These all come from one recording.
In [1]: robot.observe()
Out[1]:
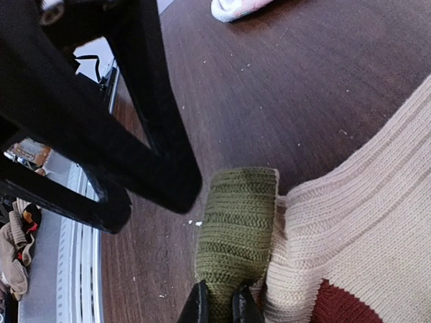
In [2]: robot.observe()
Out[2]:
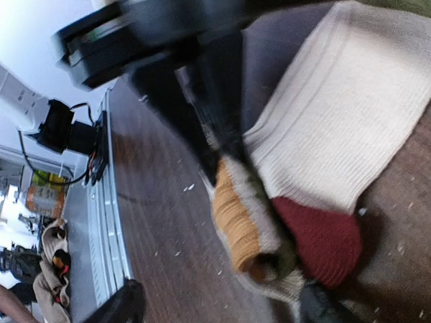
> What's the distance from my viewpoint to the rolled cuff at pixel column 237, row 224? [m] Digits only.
0.097
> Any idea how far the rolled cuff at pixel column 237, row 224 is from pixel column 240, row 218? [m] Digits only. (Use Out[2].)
0.003
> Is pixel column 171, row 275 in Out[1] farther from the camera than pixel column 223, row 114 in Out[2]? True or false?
True.
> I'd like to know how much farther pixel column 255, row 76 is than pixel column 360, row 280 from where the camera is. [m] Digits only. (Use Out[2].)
0.083
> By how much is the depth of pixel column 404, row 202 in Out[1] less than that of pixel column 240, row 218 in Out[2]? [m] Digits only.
0.032
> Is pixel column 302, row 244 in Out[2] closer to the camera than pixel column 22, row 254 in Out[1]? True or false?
True.
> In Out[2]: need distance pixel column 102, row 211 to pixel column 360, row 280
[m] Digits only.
0.354
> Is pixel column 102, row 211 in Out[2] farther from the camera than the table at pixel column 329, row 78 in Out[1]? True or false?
True.
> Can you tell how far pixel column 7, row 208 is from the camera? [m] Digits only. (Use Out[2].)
2.736
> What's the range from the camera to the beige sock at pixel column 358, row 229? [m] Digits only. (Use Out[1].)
0.074
